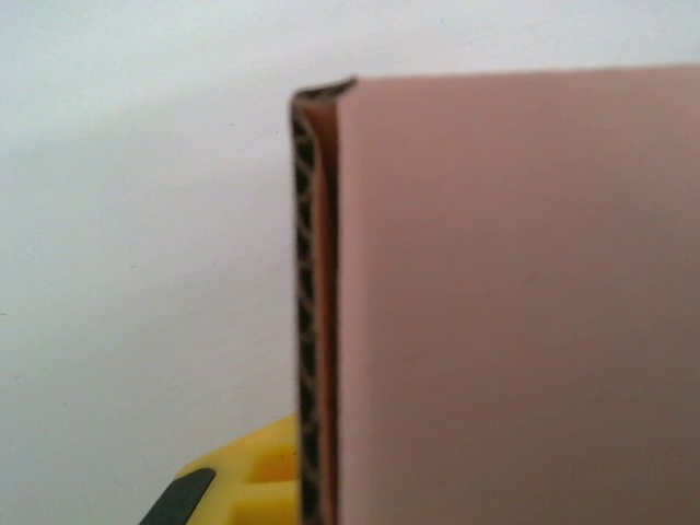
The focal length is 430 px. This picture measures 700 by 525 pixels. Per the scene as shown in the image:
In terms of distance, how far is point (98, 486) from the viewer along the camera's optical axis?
11.6 cm

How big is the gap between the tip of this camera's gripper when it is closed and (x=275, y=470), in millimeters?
25

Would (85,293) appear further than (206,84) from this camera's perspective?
No

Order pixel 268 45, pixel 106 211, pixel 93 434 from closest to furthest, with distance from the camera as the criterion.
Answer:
pixel 93 434 → pixel 106 211 → pixel 268 45

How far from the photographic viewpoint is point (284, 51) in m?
0.175

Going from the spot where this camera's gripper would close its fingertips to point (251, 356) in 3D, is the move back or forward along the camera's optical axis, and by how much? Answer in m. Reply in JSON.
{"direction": "forward", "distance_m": 0.034}

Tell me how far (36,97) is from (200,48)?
7.0cm

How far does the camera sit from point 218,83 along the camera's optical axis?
17.0 centimetres

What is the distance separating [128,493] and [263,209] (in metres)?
0.092

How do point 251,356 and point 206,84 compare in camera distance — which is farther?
point 206,84

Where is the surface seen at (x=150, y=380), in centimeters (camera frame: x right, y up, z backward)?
(-5.8, -3.5, -12.7)

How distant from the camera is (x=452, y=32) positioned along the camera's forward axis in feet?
0.566

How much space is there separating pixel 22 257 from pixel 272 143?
0.095 metres

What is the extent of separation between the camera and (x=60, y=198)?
15.4cm

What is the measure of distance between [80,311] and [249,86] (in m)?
0.102

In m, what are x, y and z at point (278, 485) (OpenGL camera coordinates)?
(-0.010, -0.031, -0.060)

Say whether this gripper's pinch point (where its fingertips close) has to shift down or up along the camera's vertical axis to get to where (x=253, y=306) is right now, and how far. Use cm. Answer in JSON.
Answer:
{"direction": "up", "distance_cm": 2.1}

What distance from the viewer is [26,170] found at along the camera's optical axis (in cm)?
16.0

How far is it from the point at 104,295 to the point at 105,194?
1.56 inches

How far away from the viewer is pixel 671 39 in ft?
0.537

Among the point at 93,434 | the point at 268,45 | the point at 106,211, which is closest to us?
the point at 93,434

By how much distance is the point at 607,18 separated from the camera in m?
0.170

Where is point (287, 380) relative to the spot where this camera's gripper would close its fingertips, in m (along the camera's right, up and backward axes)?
(-0.019, 0.001, -0.031)

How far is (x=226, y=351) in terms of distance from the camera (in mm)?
129

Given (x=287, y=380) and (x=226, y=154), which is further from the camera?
(x=226, y=154)

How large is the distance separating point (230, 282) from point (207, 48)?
10.6cm

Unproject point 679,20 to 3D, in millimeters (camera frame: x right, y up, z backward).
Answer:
(131, 95, -167)
